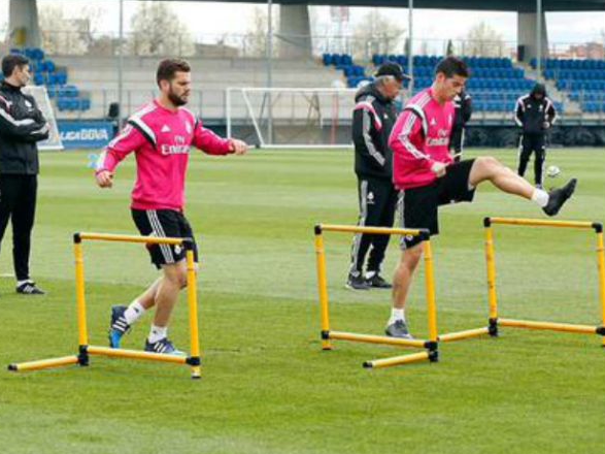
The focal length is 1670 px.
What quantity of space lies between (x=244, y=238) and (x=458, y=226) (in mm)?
3637

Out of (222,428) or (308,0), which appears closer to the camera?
(222,428)

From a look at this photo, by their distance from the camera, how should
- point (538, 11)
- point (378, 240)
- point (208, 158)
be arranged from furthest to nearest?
1. point (538, 11)
2. point (208, 158)
3. point (378, 240)

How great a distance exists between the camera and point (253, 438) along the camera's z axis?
8.70m

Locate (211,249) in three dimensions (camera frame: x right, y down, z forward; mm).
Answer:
(-1061, 259, 19547)

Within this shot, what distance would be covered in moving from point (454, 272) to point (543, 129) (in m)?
15.7

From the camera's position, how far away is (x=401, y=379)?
10.6 metres

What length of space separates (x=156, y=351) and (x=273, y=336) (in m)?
1.37

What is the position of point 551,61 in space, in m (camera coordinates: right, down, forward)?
(11.14, -7.39, 74.97)

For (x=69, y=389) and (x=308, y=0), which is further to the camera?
(x=308, y=0)

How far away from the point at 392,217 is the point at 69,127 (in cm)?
3953

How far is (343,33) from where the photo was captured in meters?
72.4

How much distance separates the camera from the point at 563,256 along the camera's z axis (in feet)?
61.3

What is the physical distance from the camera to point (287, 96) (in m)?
61.3

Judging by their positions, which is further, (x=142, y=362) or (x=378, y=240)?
(x=378, y=240)

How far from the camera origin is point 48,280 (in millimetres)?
16334

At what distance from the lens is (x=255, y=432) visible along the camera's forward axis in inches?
348

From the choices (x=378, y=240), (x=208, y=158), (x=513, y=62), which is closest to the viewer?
(x=378, y=240)

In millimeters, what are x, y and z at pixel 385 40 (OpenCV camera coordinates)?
(3608, -8042, 72402)

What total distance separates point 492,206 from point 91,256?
9.51m

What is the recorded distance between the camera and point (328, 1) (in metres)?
71.3

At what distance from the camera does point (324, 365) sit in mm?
11190

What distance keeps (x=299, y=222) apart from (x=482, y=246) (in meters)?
4.03
